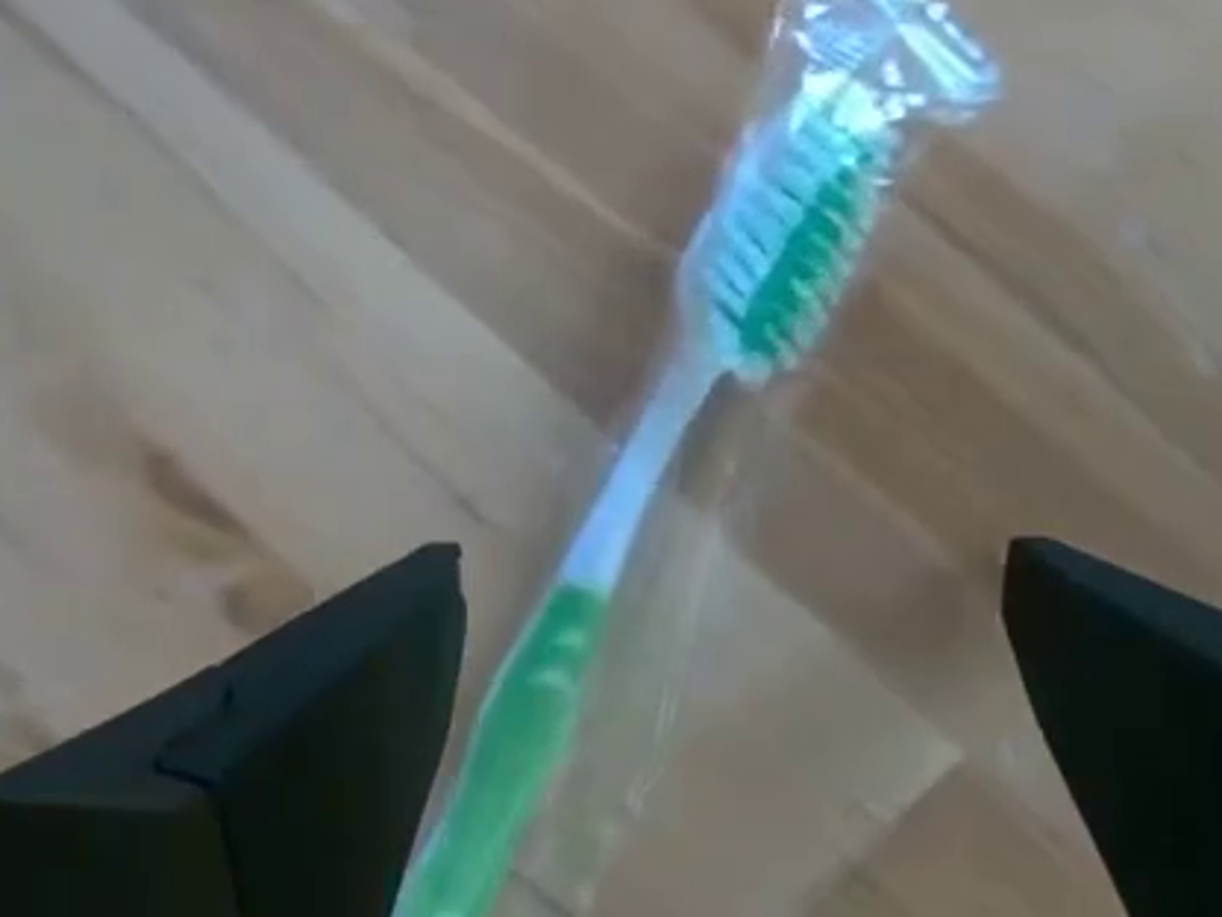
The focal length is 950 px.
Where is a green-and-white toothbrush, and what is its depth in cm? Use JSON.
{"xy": [765, 274], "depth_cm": 10.8}
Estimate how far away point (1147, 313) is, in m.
0.106
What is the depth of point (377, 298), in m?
0.121
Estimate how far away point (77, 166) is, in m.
0.125
